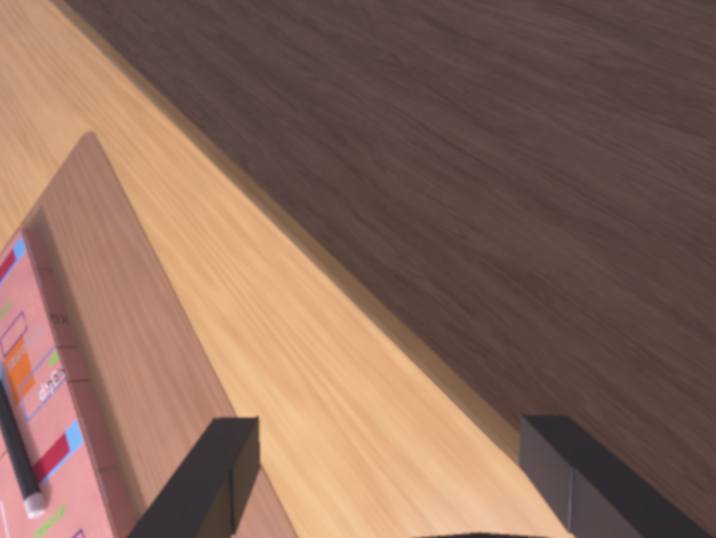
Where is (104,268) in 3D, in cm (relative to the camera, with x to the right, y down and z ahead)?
(-14.5, 0.0, 23.2)

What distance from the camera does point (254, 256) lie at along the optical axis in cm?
18.4

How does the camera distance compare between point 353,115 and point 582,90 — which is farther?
point 353,115

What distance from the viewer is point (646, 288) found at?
0.811 meters

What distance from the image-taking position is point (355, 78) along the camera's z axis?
47.44 inches

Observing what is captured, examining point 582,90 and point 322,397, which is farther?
point 582,90

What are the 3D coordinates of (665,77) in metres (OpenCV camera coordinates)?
(0.623, -0.387, 0.857)

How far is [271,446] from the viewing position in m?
0.164

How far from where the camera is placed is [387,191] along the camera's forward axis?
1.097 m

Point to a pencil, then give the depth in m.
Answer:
[16, 447], 0.215 m

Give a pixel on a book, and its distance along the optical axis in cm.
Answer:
(47, 417), 21.6 cm

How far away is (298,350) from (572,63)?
1.049 m

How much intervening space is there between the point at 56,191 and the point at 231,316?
18.2 centimetres

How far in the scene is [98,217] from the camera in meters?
0.243

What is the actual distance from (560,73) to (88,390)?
1076 millimetres

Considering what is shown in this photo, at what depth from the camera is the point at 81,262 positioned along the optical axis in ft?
0.799

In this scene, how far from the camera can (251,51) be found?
1.423m

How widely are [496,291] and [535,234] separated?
151mm
